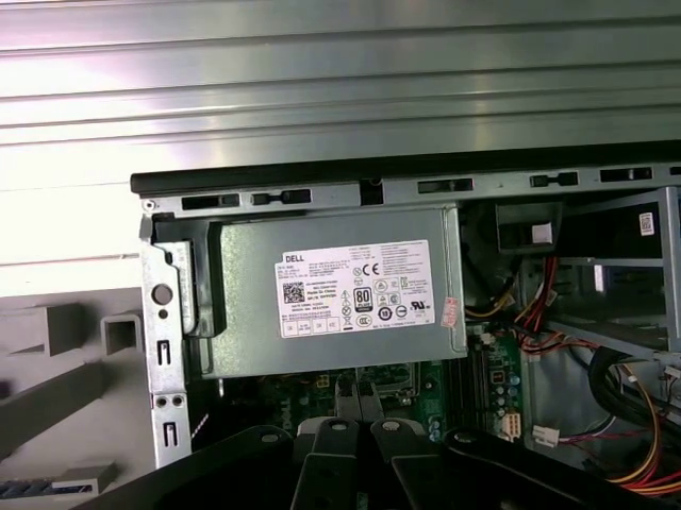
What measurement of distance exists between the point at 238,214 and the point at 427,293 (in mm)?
101

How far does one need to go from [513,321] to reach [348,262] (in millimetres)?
184

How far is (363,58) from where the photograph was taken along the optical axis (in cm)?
36.6

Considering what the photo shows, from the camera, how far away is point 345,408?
143 mm

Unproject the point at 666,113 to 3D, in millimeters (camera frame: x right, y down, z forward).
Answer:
(295, -135, 374)

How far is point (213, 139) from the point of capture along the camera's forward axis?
36.3 centimetres

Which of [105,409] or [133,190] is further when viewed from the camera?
[105,409]

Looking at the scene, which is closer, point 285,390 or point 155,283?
point 155,283

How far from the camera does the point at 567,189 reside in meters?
0.21

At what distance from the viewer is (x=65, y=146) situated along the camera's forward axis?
359 millimetres

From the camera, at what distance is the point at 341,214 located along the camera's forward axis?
20.8 cm

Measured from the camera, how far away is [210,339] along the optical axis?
0.681 ft

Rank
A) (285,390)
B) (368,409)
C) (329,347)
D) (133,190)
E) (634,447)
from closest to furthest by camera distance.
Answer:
(368,409) → (133,190) → (329,347) → (285,390) → (634,447)

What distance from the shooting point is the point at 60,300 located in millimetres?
356

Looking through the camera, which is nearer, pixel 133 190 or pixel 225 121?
pixel 133 190

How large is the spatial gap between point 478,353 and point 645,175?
18.9cm

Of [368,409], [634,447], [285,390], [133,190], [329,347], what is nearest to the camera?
[368,409]

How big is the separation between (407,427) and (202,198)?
13.8cm

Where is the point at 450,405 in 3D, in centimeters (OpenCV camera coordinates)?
(9.4, 11.9, 35.2)

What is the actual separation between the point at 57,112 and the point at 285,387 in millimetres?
306

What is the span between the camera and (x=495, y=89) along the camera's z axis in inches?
14.55

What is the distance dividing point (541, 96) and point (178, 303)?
352mm

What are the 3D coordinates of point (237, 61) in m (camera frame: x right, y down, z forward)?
(-0.087, -0.175, 0.363)
